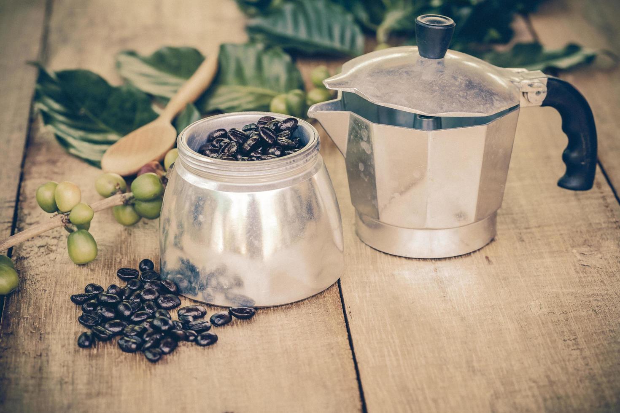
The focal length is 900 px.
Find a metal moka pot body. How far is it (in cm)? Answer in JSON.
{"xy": [439, 142], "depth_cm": 43.3}
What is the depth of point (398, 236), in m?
0.473
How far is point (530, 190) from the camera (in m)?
0.542
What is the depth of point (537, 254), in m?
0.482
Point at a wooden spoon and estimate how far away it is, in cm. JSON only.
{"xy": [158, 127], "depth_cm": 56.3}
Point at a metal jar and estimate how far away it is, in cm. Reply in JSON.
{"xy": [250, 221], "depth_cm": 41.4}
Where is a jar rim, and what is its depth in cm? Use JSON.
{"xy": [250, 166], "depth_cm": 40.8}
